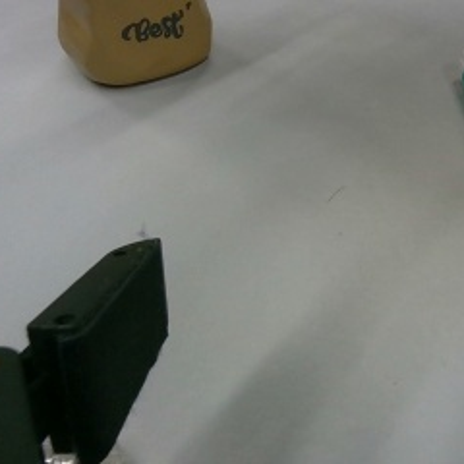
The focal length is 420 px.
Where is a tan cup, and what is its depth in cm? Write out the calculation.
Pixel: (132, 41)
Edge pixels: (60, 42), (209, 42)
Span in the image = 209 - 60 = 149 px
True span ≈ 8.0 cm
Distance = focal length · true span / span in the image = 420 · 8.0 / 149 = 22.6 cm
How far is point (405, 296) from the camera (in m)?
0.167
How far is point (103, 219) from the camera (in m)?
0.180
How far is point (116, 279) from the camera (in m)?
0.077
